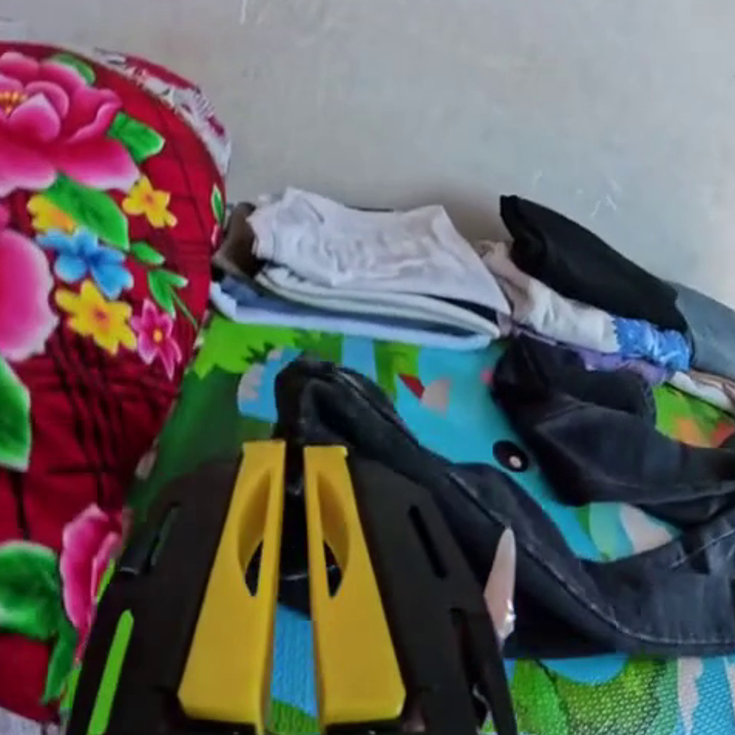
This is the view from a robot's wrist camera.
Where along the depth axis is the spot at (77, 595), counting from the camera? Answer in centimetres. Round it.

19 centimeters

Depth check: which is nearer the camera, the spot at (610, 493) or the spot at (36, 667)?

the spot at (36, 667)

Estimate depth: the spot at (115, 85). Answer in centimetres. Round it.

48 centimeters

